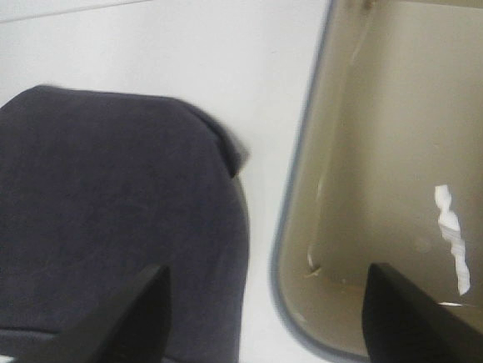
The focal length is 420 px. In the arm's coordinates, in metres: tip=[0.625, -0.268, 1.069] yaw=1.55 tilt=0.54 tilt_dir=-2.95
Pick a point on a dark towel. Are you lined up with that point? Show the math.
Dark towel: pixel (117, 185)
Going straight down, the gripper lands at: (295, 264)
Error right in the picture ≈ -0.203 m
Error up in the picture ≈ 0.087 m
Picture right, in the arm's axes = (cos(yaw), sin(yaw)) = (cos(1.55), sin(1.55)) = (0.021, 1.000)
Picture up, in the arm's axes = (-sin(yaw), cos(yaw)) = (-1.000, 0.021)
Move = error right · picture right + error up · picture up = -0.203 · (0.021, 1.000) + 0.087 · (-1.000, 0.021) = (-0.091, -0.201) m
Target = tip + move = (0.625, -0.268) + (-0.091, -0.201) = (0.534, -0.469) m
Distance to move = √((-0.091)² + (-0.201)²) = 0.221 m
Lined up (within 0.02 m)? 0.221 ≥ 0.02, so no
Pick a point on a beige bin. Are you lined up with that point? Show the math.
Beige bin: pixel (411, 179)
Going straight down, the gripper lands at: (295, 264)
Error right in the picture ≈ 0.118 m
Error up in the picture ≈ 0.086 m
Picture right, in the arm's axes = (cos(yaw), sin(yaw)) = (cos(1.55), sin(1.55)) = (0.021, 1.000)
Picture up, in the arm's axes = (-sin(yaw), cos(yaw)) = (-1.000, 0.021)
Move = error right · picture right + error up · picture up = 0.118 · (0.021, 1.000) + 0.086 · (-1.000, 0.021) = (-0.084, 0.120) m
Target = tip + move = (0.625, -0.268) + (-0.084, 0.120) = (0.541, -0.148) m
Distance to move = √((-0.084)² + 0.120²) = 0.146 m
Lined up (within 0.02 m)? 0.146 ≥ 0.02, so no
